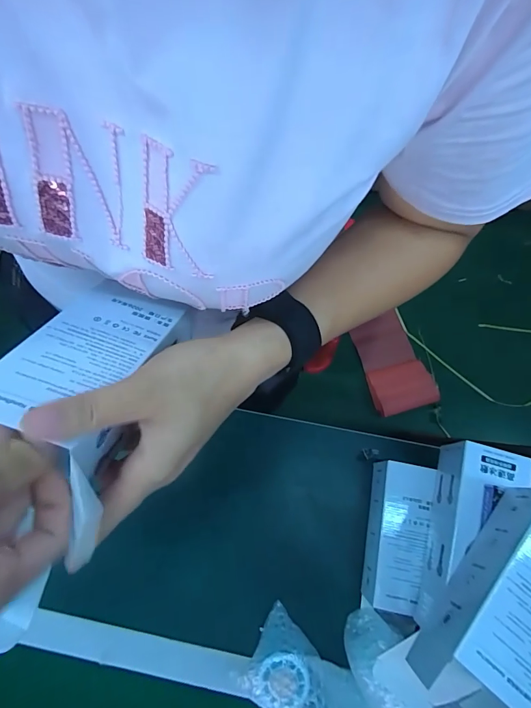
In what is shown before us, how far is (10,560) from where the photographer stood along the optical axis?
0.169 m

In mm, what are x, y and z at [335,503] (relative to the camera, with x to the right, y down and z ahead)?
(97, 209, 542)

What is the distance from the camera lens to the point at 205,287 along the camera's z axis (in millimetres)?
197

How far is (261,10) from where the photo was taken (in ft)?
0.399

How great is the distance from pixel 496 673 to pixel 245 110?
407mm

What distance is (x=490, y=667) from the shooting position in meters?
0.296

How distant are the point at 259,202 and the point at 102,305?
164 mm

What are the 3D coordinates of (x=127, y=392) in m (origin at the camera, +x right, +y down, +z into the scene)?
(-0.070, 0.019, 0.198)

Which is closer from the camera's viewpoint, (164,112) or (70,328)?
(164,112)

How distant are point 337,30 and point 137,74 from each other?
0.230ft

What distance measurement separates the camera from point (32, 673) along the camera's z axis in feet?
1.829

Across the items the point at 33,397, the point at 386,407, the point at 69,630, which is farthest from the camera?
the point at 386,407

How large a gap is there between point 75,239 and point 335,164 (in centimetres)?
12.6

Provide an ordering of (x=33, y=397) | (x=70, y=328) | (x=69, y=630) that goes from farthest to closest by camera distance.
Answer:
(x=69, y=630) → (x=70, y=328) → (x=33, y=397)

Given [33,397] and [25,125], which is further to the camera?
[33,397]

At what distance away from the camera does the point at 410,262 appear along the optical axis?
0.976 feet

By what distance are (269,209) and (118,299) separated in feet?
0.537

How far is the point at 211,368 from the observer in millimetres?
218

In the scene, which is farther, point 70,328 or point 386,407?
point 386,407

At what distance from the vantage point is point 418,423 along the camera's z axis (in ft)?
4.160

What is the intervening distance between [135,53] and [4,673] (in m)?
0.768

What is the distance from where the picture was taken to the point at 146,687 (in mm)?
554

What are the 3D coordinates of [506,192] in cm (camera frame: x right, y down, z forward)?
(14.0, -9.4, 22.5)
